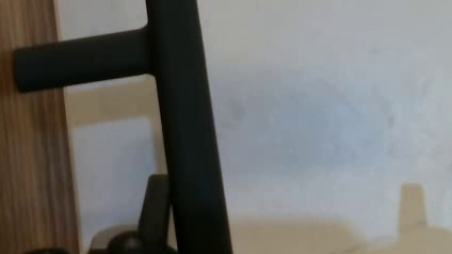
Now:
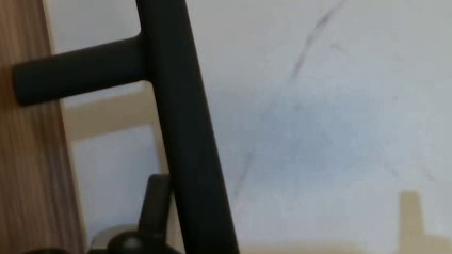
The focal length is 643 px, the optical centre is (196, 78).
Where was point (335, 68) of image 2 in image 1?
out of view
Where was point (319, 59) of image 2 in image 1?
out of view
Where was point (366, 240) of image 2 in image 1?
out of view
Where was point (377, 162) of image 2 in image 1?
out of view
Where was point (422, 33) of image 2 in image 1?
out of view
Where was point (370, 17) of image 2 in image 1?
out of view
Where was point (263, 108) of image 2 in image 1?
out of view
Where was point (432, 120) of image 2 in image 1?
out of view
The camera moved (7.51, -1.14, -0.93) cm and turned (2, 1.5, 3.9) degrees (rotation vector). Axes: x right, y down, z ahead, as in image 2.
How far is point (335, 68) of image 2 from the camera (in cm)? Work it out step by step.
Match in image 1: out of view, so can't triangulate
Depth ≈ 25.4 cm
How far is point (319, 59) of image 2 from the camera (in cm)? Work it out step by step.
Match in image 1: out of view, so can't triangulate
Depth ≈ 25.6 cm
